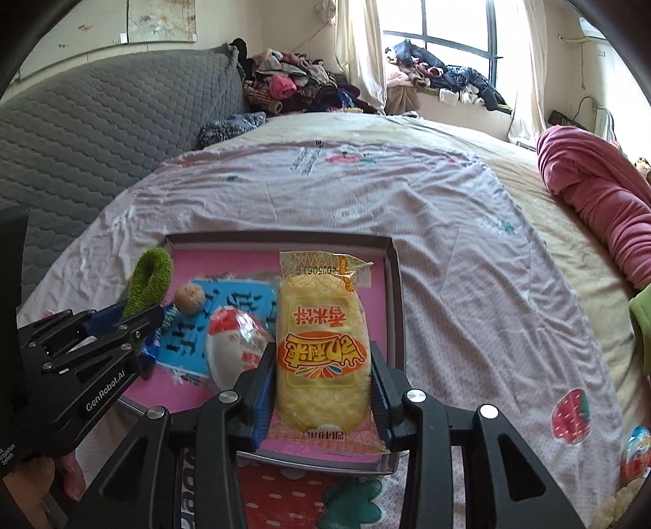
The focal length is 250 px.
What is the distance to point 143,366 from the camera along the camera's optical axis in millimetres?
181

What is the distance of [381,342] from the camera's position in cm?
19.4

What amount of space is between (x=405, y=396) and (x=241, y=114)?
1466mm

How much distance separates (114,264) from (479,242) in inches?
20.72

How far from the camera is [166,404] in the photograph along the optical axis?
0.159m

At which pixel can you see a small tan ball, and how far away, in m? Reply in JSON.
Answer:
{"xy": [189, 298], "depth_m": 0.210}

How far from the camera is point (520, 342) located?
17.6 centimetres

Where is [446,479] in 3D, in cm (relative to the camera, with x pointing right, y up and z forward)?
(2.9, -4.6, 4.0)

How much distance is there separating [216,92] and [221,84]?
0.077m

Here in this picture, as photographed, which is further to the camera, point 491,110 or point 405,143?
point 491,110

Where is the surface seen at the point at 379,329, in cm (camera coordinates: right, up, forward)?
(4.6, -3.7, 20.2)

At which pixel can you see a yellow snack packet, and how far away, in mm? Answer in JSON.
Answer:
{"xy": [322, 346], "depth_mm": 93}

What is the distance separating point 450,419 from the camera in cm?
6.5

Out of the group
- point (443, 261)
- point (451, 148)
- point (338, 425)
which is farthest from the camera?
point (451, 148)

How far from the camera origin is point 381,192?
344mm

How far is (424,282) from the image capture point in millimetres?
230

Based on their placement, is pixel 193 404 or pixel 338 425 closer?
pixel 338 425

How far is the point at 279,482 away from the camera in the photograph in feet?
0.409

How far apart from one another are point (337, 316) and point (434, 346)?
129 mm

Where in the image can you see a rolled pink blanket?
(590, 195)
